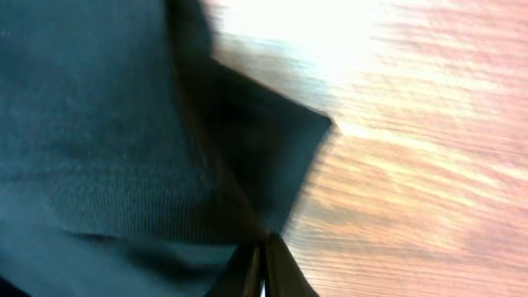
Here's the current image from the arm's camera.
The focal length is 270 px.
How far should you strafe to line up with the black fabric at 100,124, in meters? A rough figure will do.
left: 0.09 meters
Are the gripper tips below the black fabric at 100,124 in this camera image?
yes
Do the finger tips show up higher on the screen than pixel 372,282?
yes
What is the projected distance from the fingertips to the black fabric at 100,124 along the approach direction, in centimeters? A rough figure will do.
roughly 7 centimeters
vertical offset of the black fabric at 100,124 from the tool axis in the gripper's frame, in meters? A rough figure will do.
up: 0.02 meters
